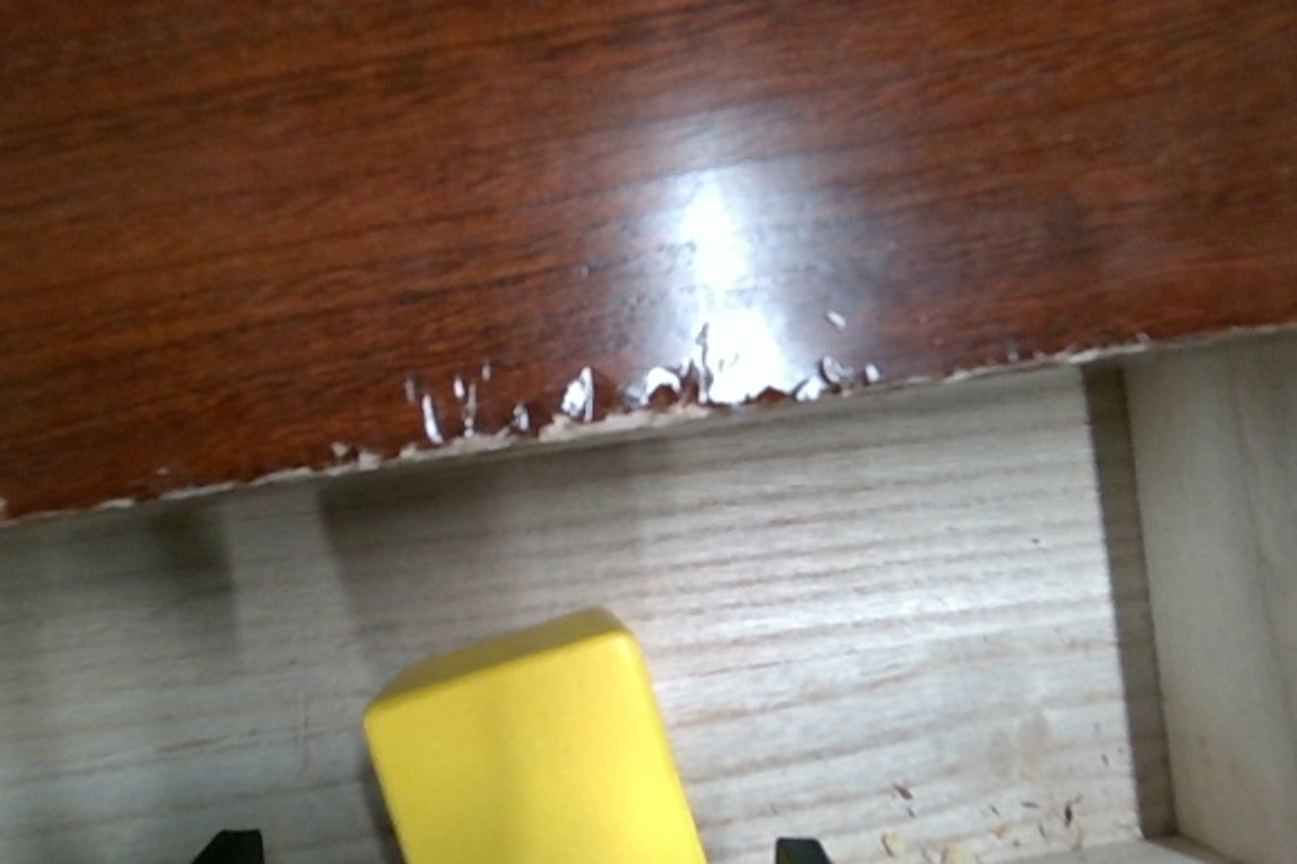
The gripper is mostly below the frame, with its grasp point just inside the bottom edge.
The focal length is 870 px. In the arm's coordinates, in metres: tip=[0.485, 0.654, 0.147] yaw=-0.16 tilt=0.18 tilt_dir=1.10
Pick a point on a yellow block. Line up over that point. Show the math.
Yellow block: at (535, 786)
Spot straight below the gripper: (527, 858)
Error right in the picture ≈ 0.001 m
Error up in the picture ≈ 0.017 m
Picture right, in the arm's axes = (cos(yaw), sin(yaw)) = (cos(-0.16), sin(-0.16)) = (0.987, -0.159)
Picture up, in the arm's axes = (-sin(yaw), cos(yaw)) = (0.159, 0.987)
Move = error right × picture right + error up × picture up = 0.001 × (0.987, -0.159) + 0.017 × (0.159, 0.987) = (0.004, 0.017) m
Target = tip + move = (0.485, 0.654) + (0.004, 0.017) = (0.489, 0.671) m
Length of the move = √(0.004² + 0.017²) = 0.017 m
Lined up already (within 0.02 m)? 0.017 < 0.02, so yes
